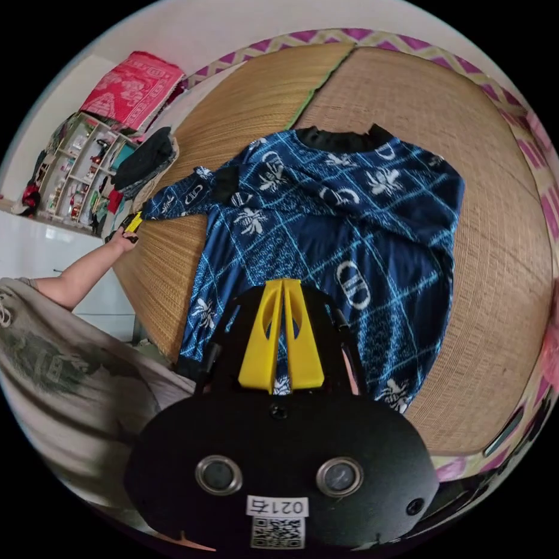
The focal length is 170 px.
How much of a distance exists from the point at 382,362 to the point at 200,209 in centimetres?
51.6

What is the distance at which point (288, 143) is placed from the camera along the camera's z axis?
327 millimetres

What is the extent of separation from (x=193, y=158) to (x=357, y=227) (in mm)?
615

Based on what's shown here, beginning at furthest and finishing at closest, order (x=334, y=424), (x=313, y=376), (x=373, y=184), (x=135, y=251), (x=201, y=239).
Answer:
1. (x=135, y=251)
2. (x=201, y=239)
3. (x=373, y=184)
4. (x=313, y=376)
5. (x=334, y=424)

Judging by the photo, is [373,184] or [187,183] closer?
[373,184]

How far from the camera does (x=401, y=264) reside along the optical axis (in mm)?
216

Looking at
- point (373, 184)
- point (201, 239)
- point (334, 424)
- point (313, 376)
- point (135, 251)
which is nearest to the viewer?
point (334, 424)

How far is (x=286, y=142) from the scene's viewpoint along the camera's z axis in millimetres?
329

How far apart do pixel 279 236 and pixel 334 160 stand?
0.658ft

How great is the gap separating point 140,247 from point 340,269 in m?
0.726

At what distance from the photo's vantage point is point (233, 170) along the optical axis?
0.350 m

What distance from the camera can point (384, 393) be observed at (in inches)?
8.22

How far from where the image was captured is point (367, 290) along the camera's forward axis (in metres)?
0.239

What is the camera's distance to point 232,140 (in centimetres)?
41.2

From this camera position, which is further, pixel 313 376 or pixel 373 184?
pixel 373 184

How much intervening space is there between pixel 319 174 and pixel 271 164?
0.102 meters

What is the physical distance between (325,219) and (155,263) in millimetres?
525

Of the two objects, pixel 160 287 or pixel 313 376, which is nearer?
pixel 313 376

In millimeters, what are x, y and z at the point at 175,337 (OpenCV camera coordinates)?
(-283, 155, 392)

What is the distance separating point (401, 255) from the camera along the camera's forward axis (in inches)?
8.51

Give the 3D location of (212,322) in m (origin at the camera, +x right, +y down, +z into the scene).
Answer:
(-0.143, 0.091, 0.341)

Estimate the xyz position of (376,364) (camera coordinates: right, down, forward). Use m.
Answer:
(0.153, 0.134, 0.221)

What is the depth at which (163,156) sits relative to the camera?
500mm
